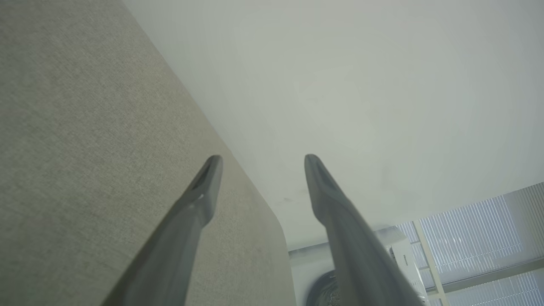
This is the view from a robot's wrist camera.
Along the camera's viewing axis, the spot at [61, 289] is 12.8 cm out.
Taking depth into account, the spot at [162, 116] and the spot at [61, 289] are 21.0 cm apart.
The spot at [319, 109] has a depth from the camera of 68.3 cm.
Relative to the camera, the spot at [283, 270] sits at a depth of 56.5 cm.
